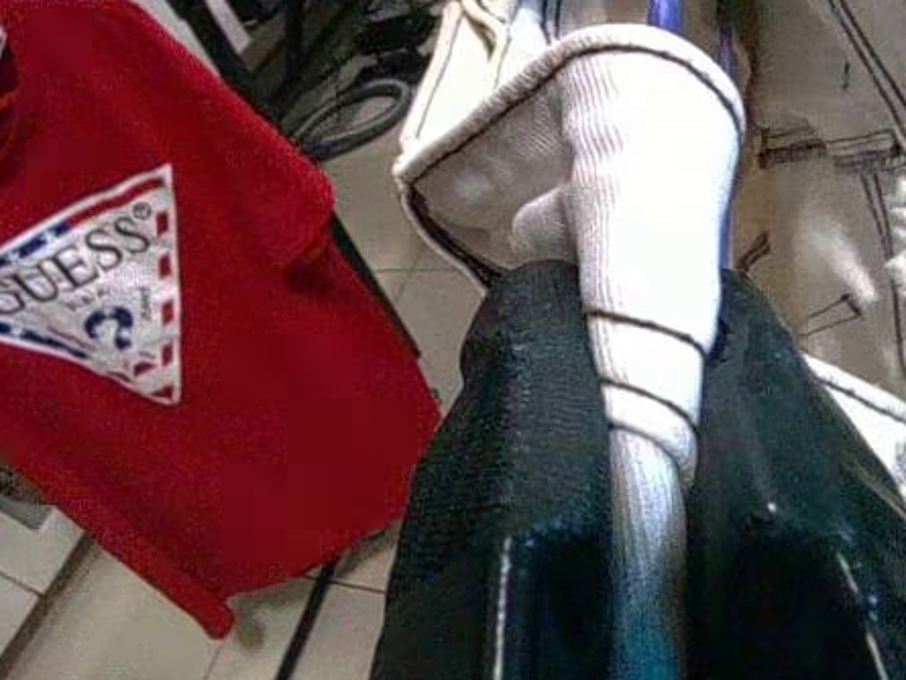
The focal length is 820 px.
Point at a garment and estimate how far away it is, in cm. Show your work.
Pixel: (133, 308)
Edge pixels: (35, 480), (250, 111)
Span in pixels = √((250 − 35)² + (480 − 111)²) = 427 px
Real span ≈ 38.5 cm
Distance from the camera = focal length × real span / span in pixels = 820 × 38.5 / 427 = 73.9 cm
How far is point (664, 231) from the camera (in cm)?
7.4
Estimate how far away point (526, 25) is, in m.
0.152
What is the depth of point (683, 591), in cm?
6.3
